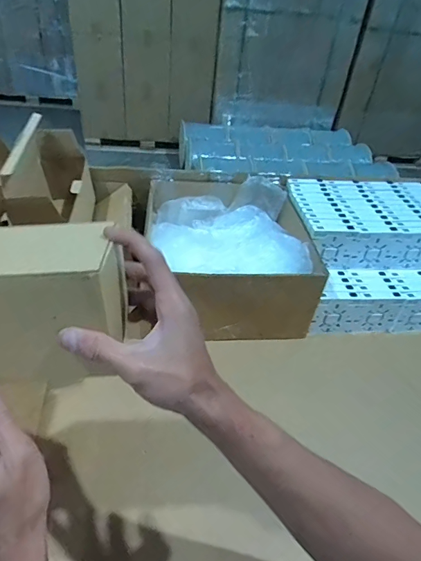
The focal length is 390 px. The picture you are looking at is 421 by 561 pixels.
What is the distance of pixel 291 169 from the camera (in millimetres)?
2568

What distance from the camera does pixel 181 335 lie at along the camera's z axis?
0.31 metres

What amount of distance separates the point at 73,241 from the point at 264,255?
16.92 inches

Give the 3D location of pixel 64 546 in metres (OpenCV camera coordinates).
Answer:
(-0.163, 0.297, 0.434)

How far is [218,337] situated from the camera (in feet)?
2.33

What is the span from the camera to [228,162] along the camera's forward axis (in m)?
2.81

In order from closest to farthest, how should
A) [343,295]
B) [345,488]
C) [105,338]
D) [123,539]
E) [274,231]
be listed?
[105,338] → [345,488] → [123,539] → [343,295] → [274,231]

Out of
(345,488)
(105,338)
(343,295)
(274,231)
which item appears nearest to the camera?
(105,338)

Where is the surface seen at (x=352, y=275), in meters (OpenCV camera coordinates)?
(0.274, -0.010, 0.771)

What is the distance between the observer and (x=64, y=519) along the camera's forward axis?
457 millimetres

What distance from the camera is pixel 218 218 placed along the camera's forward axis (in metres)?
0.88

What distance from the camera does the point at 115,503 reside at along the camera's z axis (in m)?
0.47

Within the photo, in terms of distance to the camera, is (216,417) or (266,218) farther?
(266,218)

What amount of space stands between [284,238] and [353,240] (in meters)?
0.12

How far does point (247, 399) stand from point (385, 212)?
46.6cm

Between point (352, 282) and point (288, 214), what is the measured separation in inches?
7.67

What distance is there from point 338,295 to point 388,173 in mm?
2158

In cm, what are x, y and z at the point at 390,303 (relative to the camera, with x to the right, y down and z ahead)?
(33.2, 4.2, 73.2)

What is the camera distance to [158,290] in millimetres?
315

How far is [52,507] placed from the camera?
0.47 m

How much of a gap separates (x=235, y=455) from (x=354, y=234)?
0.53 meters

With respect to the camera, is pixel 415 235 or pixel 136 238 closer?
pixel 136 238

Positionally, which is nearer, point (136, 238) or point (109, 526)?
point (136, 238)
